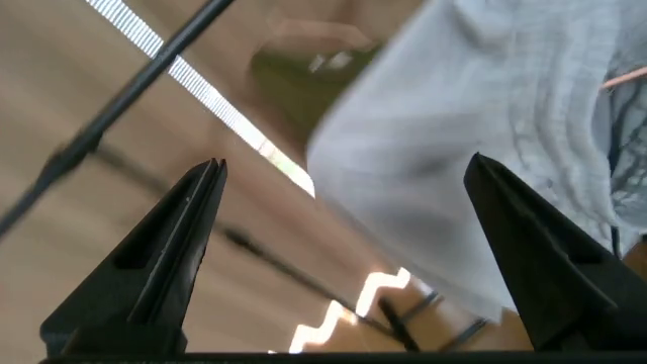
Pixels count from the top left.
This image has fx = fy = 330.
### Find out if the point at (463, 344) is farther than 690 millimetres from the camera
yes

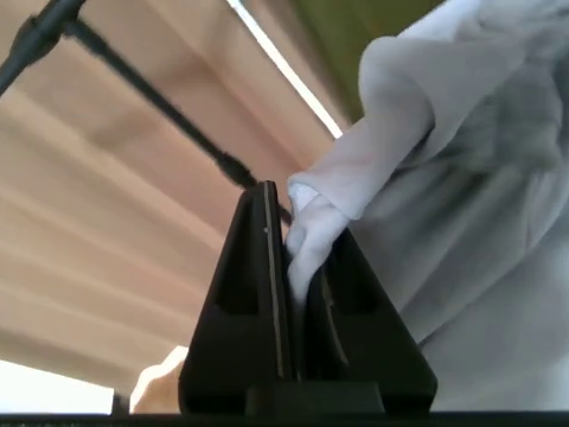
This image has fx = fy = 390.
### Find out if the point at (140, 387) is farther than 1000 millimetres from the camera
yes

